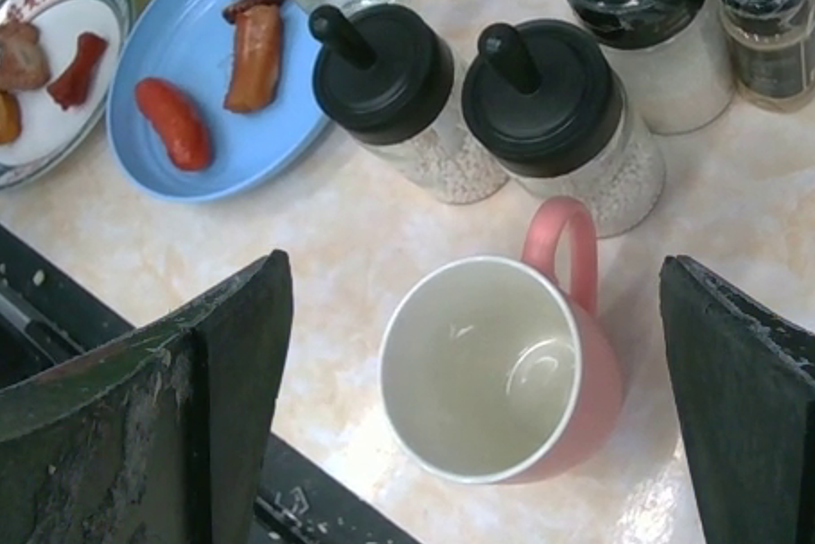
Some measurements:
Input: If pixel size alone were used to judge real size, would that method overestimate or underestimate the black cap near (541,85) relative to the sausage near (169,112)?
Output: overestimate
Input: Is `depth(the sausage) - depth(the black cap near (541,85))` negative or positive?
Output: positive
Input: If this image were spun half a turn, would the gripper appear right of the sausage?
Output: no
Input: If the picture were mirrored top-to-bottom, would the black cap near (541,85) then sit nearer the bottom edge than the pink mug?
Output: yes
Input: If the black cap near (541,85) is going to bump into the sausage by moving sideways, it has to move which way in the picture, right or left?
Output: left
